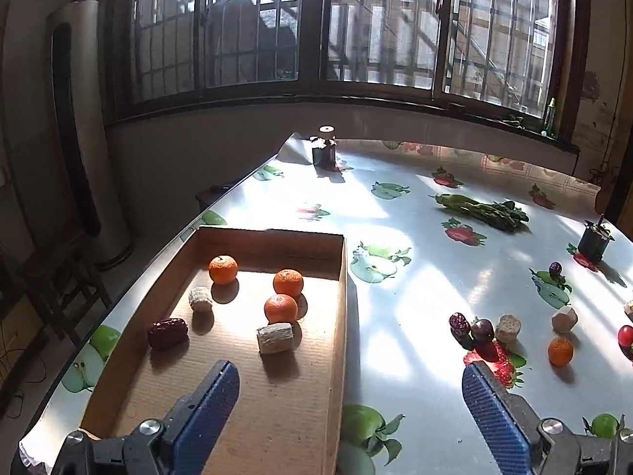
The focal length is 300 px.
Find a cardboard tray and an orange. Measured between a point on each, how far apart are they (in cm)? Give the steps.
Cardboard tray: at (277, 445), depth ≈ 20.0 cm
Orange: at (279, 308), depth ≈ 28.3 cm
Difference in the image plane ≈ 10.0 cm
Depth difference = 28.3 − 20.0 = 8.3 cm
Distance = √(difference in the image plane² + depth difference²) = √(10.0² + 8.3²) = 13.0 cm
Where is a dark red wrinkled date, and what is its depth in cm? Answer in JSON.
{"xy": [168, 332], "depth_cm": 25.2}
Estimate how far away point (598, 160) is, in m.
1.089
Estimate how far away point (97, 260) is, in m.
1.408
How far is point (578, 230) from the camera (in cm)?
55.2
